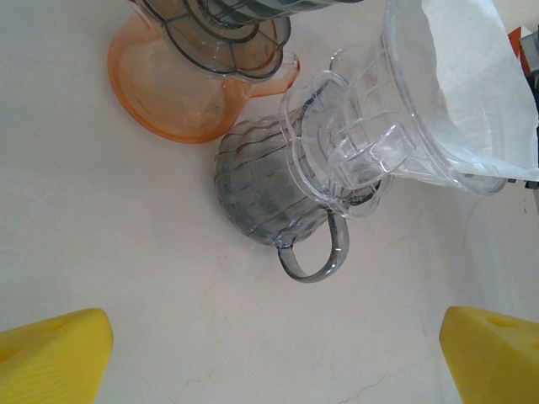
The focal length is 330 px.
If a tool sweeps the orange server at (168, 93) rightward in the camera image, does the orange server at (168, 93) get closer to the grey server at (261, 193)?
Answer: yes
Would a stick that only spans the distance from the camera to the coffee filter at (472, 84) be long enough to touch the orange server at (168, 93) from the camera?
Answer: no
If the grey server at (261, 193) is going to bump into the coffee filter at (472, 84) by moving sideways, it has to move which way in the picture, right or left?
Answer: right
Which way should I slide the crop box to centre the orange server at (168, 93), right or left?
Answer: left
If you sort the dark dripper at (214, 30) and the coffee filter at (472, 84) by x ascending, which is at index 0, the dark dripper at (214, 30) or the coffee filter at (472, 84)?
Answer: the dark dripper
Which of the grey server at (261, 193) or the orange server at (168, 93) would a wiper moving upward from the image's bottom border reach sooner?
Answer: the grey server
